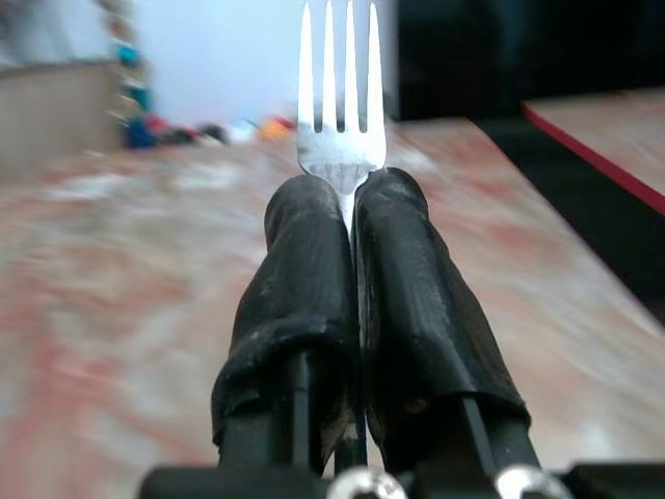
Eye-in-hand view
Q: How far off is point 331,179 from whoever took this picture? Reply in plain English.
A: About 4 inches from the camera.
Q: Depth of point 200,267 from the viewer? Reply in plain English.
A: Looks like 16 inches.
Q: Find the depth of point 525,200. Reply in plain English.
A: It's 19 inches away.
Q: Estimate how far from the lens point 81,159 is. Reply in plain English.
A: 34 inches, roughly.
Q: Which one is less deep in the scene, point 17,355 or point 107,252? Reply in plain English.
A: Point 17,355 is closer.
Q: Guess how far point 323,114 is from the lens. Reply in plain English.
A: It's 4 inches away.
